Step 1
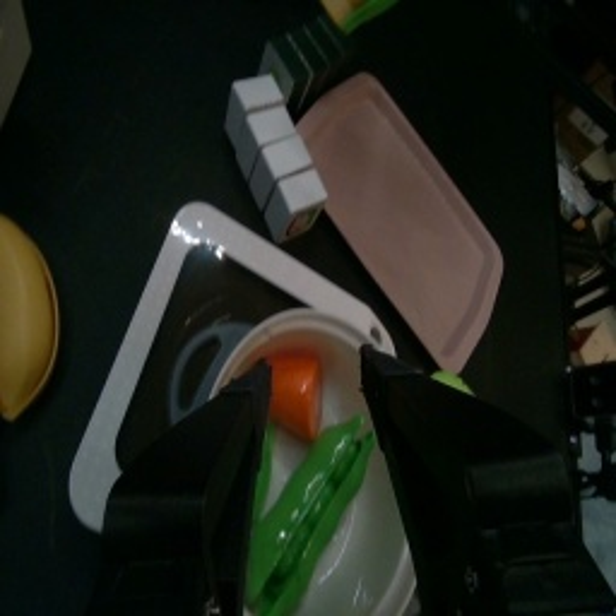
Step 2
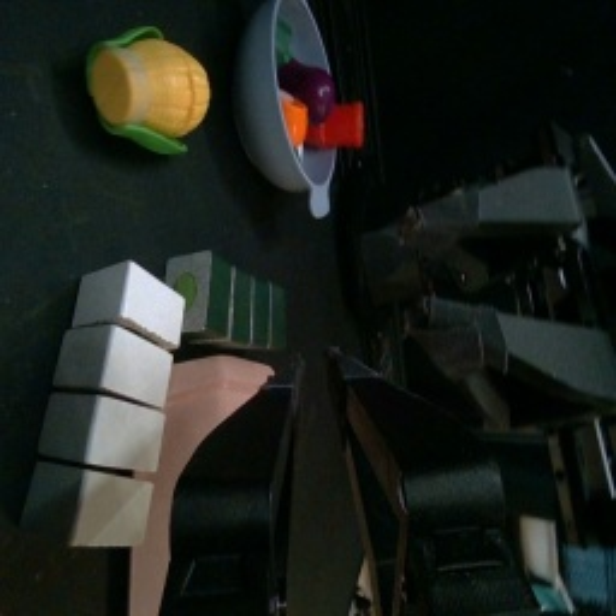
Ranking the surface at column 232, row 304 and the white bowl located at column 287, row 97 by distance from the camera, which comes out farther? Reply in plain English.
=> I think the white bowl located at column 287, row 97.
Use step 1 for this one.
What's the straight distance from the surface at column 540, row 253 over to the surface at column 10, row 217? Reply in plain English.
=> roughly 477 mm
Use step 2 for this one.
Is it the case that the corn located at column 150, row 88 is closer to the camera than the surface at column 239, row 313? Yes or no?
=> yes
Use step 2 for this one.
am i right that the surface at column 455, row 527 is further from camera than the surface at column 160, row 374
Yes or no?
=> no
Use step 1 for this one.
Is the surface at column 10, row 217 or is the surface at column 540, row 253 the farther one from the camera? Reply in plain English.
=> I think the surface at column 540, row 253.
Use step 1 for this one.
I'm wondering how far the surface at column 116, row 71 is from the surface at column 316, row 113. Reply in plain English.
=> Approximately 158 mm.
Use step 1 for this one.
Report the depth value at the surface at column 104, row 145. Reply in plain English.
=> Looks like 253 mm.
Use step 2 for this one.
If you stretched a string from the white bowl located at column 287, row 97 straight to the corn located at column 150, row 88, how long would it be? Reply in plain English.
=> The distance is about 117 mm.
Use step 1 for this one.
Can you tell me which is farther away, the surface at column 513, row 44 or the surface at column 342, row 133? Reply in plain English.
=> The surface at column 513, row 44, it's more distant.
